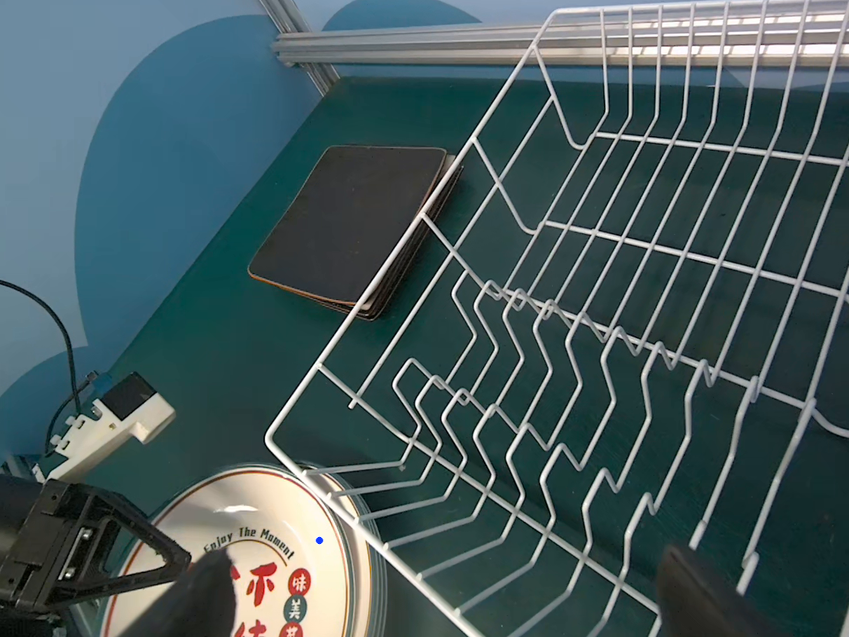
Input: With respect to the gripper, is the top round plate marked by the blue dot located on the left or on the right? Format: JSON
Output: {"result": "left"}
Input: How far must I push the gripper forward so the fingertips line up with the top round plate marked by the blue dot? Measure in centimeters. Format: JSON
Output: {"result_cm": 19.8}
